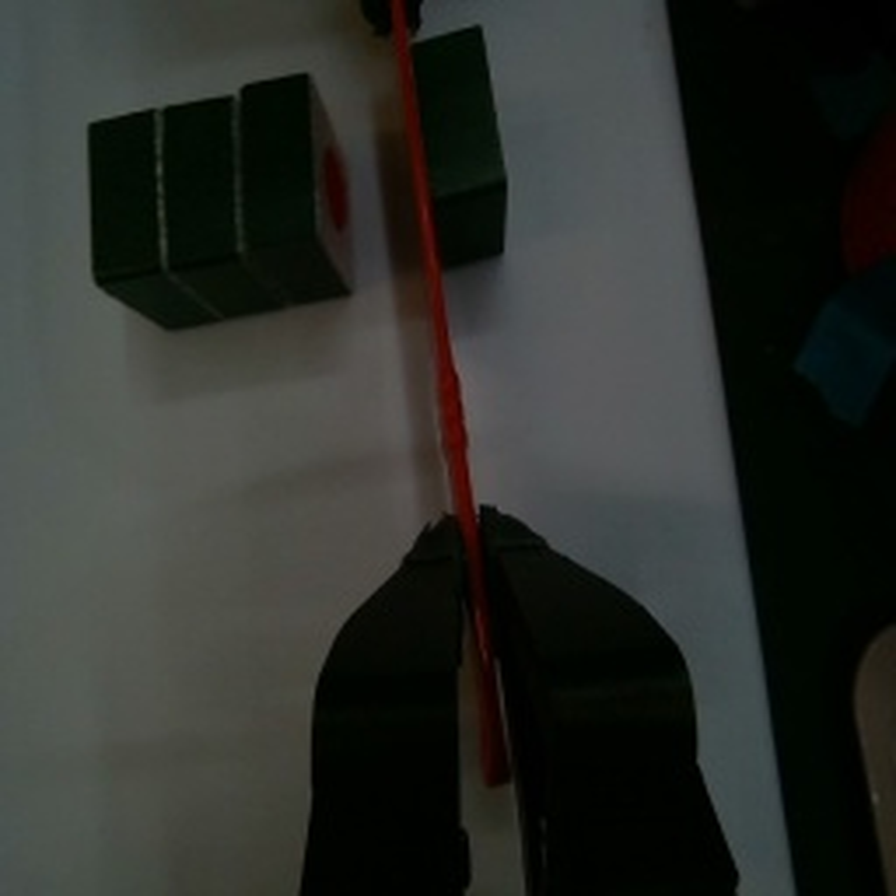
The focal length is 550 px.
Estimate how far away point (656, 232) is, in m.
0.150
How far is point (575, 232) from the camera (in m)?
0.152
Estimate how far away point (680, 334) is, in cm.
14.8
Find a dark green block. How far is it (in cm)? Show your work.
Pixel: (467, 180)
Endpoints: (429, 151), (499, 142)
Size in pixels = √((499 - 429)² + (151 - 142)²) = 71 px
Actual size ≈ 1.6 cm
Depth = focal length × actual size / size in pixels = 550 × 1.6 / 71 = 12.4 cm
